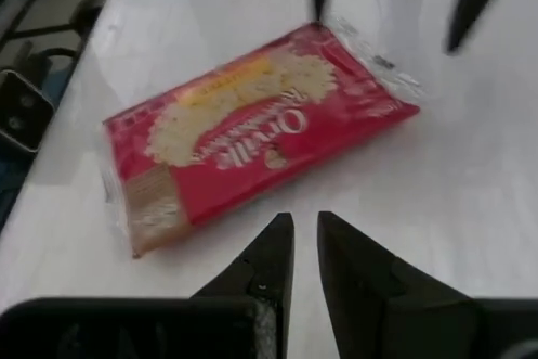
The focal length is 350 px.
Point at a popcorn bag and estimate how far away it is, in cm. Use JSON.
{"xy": [220, 138], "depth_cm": 18.5}
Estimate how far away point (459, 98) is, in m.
0.189
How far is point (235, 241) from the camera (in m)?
0.172
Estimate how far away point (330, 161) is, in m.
0.185
